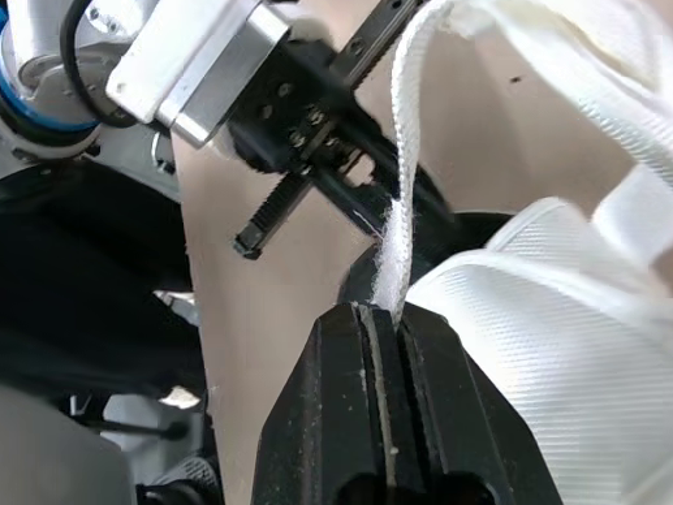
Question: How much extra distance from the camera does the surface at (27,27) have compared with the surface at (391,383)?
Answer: 149 mm.

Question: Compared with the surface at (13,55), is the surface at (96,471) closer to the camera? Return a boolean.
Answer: False

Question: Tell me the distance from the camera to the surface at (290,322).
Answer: 247 mm.

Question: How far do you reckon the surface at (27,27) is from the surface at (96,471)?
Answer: 231 mm.

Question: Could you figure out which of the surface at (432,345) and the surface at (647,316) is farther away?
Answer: The surface at (647,316).

